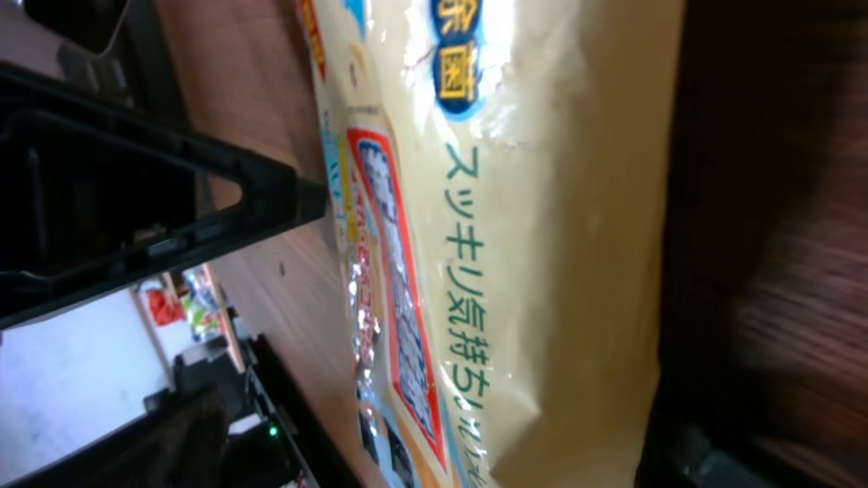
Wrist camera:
Input: The gripper should point straight at the packet. How far must it move in each in-plane direction?
A: right: 0.8 centimetres, down: 6.5 centimetres B: right: 0.8 centimetres, up: 6.5 centimetres
Output: B
